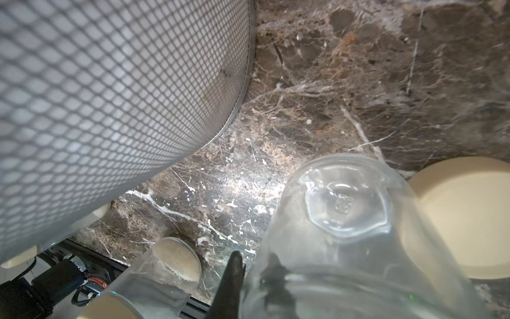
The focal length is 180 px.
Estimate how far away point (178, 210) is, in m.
0.246
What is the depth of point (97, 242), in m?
0.352
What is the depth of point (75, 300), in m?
0.402
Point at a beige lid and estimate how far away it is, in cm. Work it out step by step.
Pixel: (461, 188)
Opposite edges: (459, 157), (459, 264)
Size in the image = 264 - 157 = 107 px
True size ≈ 7.6 cm
Depth = focal length * true size / size in the image = 180 * 7.6 / 107 = 12.8 cm
